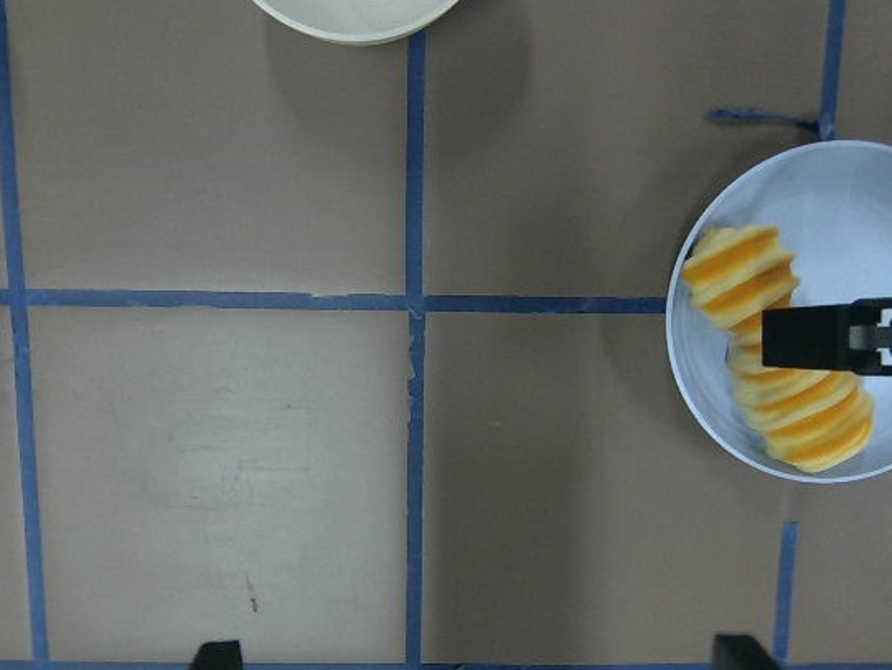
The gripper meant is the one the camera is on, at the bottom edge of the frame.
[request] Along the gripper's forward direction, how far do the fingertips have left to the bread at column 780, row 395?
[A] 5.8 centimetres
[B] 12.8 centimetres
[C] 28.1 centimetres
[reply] C
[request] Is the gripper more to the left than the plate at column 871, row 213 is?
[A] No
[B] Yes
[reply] B
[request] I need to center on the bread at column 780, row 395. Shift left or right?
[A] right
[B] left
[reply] A
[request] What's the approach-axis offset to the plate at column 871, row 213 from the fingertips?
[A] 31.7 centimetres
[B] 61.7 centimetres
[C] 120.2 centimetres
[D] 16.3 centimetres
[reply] A
